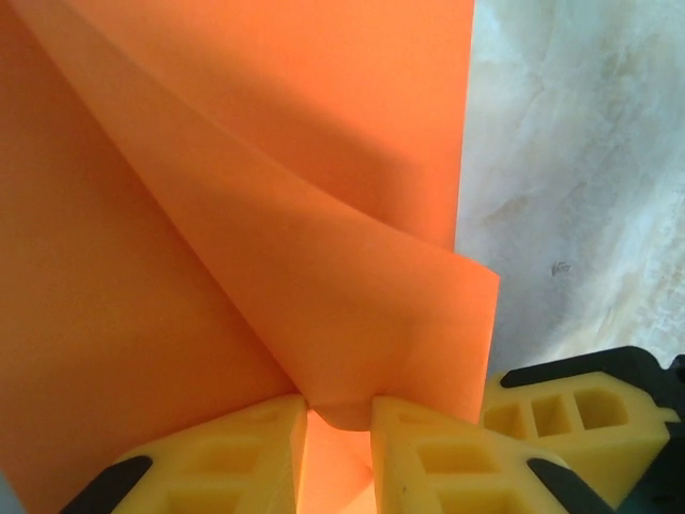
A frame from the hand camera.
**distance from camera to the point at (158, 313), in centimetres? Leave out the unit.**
6.6

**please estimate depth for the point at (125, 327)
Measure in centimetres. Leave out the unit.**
6.3

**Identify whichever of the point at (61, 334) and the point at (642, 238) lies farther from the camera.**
point at (642, 238)

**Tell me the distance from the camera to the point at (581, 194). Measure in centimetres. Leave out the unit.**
14.6

